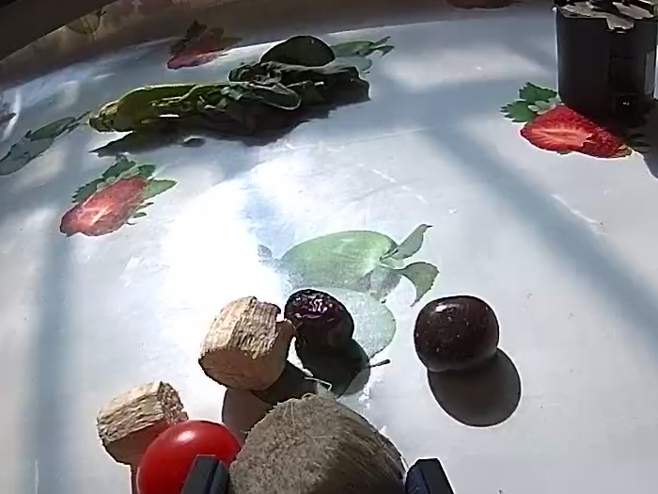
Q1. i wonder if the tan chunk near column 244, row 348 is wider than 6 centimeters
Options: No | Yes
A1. No

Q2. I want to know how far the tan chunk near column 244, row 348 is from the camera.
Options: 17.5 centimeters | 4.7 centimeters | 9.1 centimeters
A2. 17.5 centimeters

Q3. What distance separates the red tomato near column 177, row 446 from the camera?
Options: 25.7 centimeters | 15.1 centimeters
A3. 15.1 centimeters

